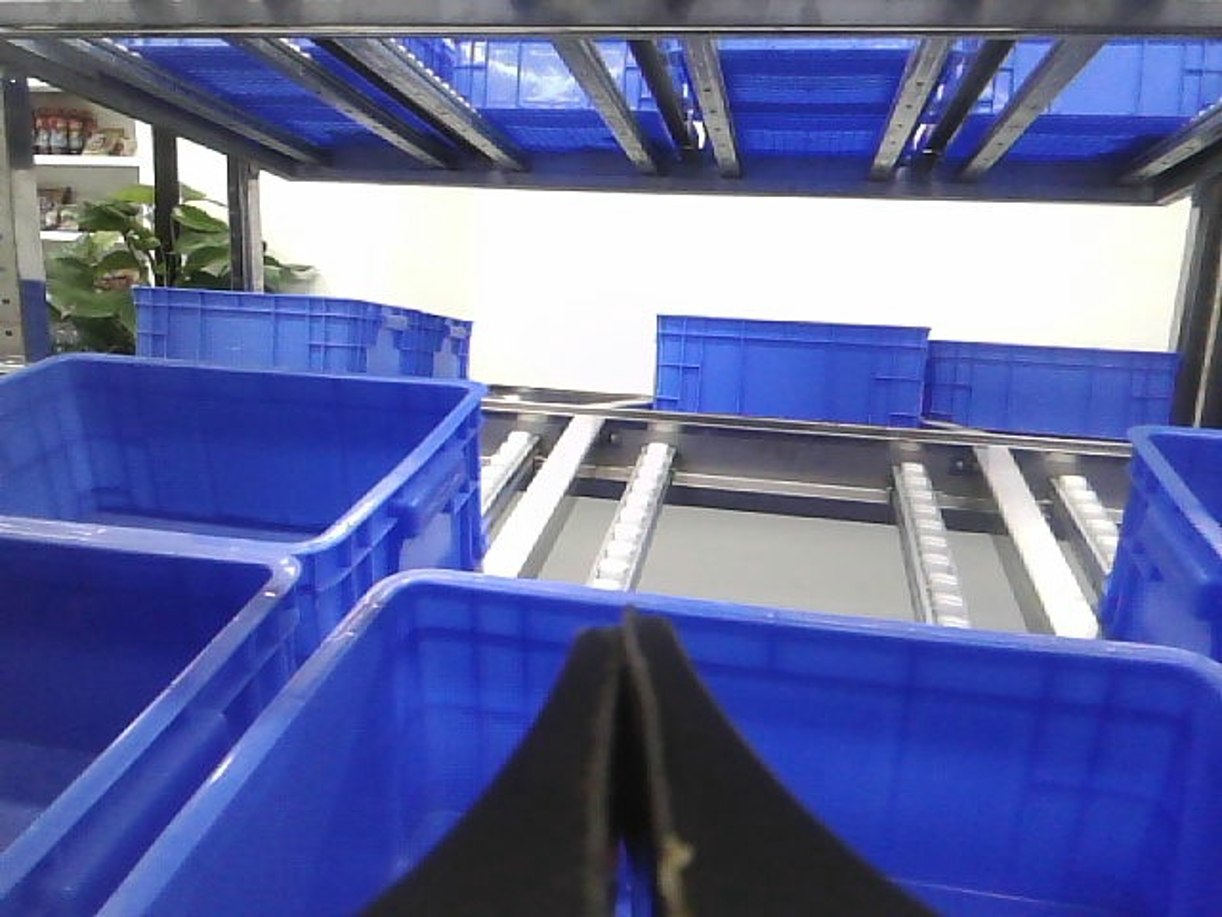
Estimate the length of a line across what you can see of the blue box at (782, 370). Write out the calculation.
Real size ≈ 41.3 cm
Edge pixels: (657, 364), (922, 377)
Size in pixels = √((922 - 657)² + (377 - 364)²) = 265 px
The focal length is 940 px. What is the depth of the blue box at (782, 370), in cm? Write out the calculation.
Distance = focal length × real size / size in pixels = 940 × 41.3 / 265 = 146.5 cm
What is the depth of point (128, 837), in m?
0.378
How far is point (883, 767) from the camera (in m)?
0.498
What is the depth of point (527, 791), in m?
0.078
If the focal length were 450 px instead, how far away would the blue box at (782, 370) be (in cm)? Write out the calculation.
Distance = focal length × real size / size in pixels = 450 × 41.3 / 265 = 70.1 cm
